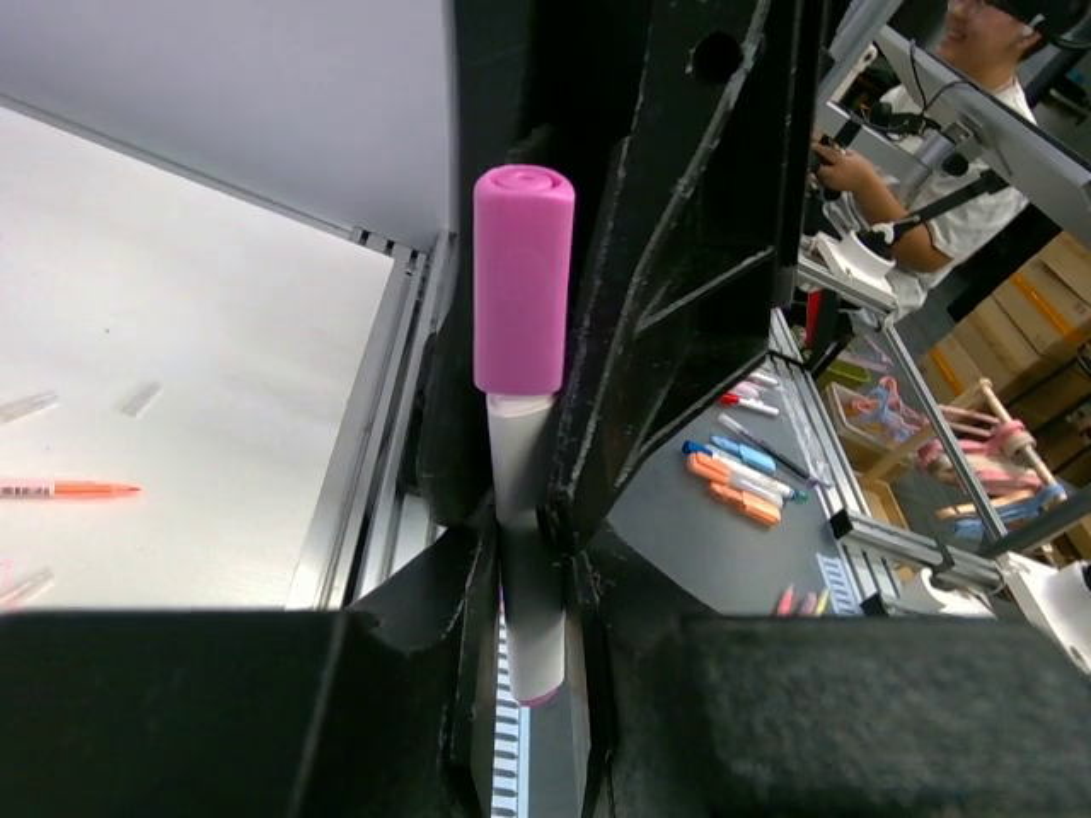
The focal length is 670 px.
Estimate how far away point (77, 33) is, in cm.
66.1
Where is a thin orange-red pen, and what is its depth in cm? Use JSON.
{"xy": [12, 489], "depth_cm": 39.4}
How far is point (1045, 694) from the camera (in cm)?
3.2
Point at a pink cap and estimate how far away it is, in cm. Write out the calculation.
Position in the image: (524, 203)
Edges: (524, 166), (524, 394)
Apparent size = 394 - 166 = 228 px
Actual size ≈ 3.2 cm
Depth = focal length × actual size / apparent size = 670 × 3.2 / 228 = 9.4 cm
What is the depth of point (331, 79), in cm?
69.2
